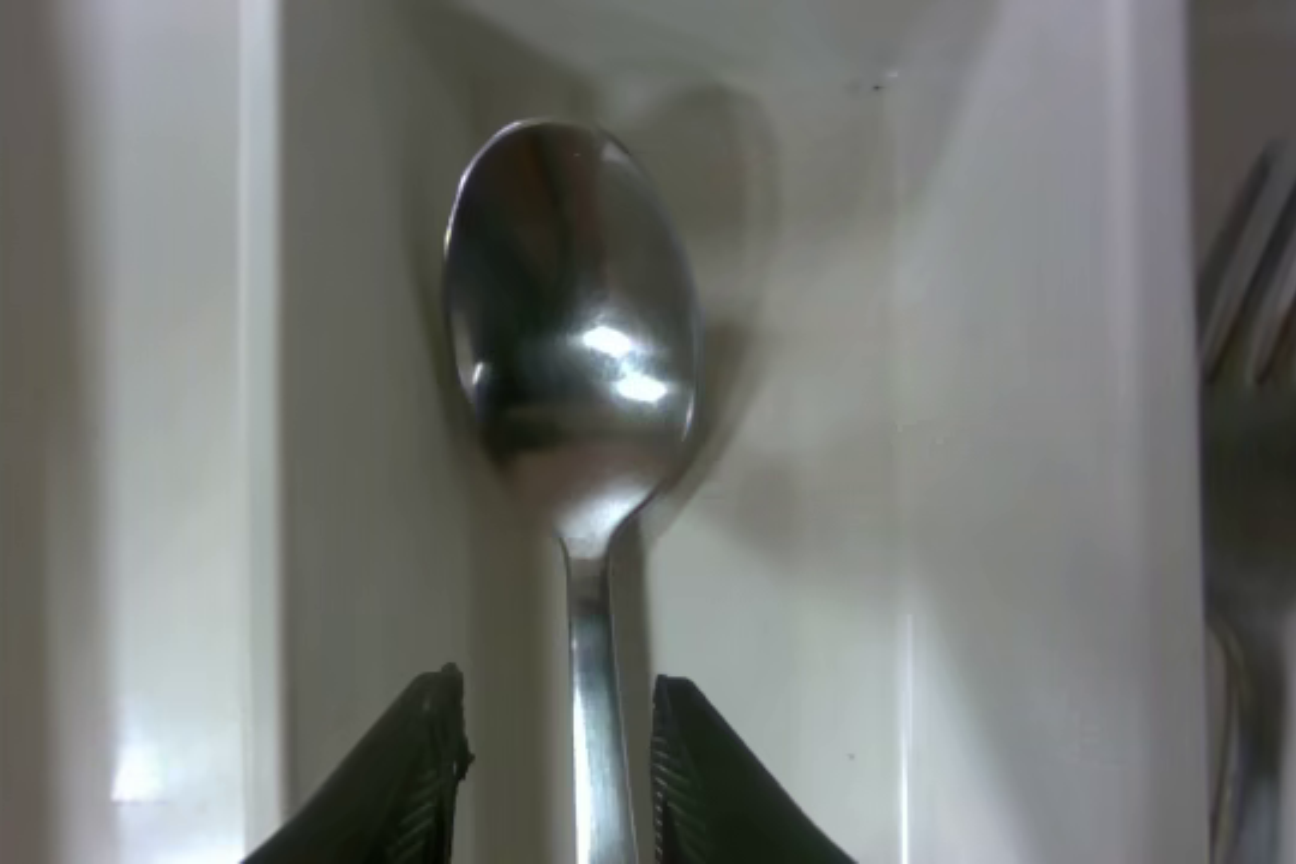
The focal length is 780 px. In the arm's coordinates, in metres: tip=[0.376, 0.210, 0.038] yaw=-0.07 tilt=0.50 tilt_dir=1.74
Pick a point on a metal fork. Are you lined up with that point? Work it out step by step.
Metal fork: pixel (1258, 286)
Going straight down, the gripper lands at: (576, 639)
Offset right in the image ≈ 0.108 m
Offset up in the image ≈ 0.060 m
Image right, in the arm's axes = (cos(yaw), sin(yaw)) = (cos(-0.07), sin(-0.07)) = (0.998, -0.070)
Image up, in the arm's axes = (-sin(yaw), cos(yaw)) = (0.070, 0.998)
Move = offset right × image right + offset up × image up = 0.108 × (0.998, -0.070) + 0.060 × (0.070, 0.998) = (0.112, 0.052) m
Target = tip + move = (0.376, 0.210) + (0.112, 0.052) = (0.488, 0.262) m
Distance to move = √(0.112² + 0.052²) = 0.123 m
Lined up (within 0.02 m)? 0.123 ≥ 0.02, so no
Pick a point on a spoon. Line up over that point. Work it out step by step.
Spoon: pixel (570, 296)
Going straight down, the gripper lands at: (576, 639)
Offset right in the image ≈ 0.001 m
Offset up in the image ≈ 0.056 m
Image right, in the arm's axes = (cos(yaw), sin(yaw)) = (cos(-0.07), sin(-0.07)) = (0.998, -0.070)
Image up, in the arm's axes = (-sin(yaw), cos(yaw)) = (0.070, 0.998)
Move = offset right × image right + offset up × image up = 0.001 × (0.998, -0.070) + 0.056 × (0.070, 0.998) = (0.005, 0.056) m
Target = tip + move = (0.376, 0.210) + (0.005, 0.056) = (0.381, 0.266) m
Distance to move = √(0.005² + 0.056²) = 0.056 m
Lined up before the move (within 0.02 m)? 0.056 ≥ 0.02, so no
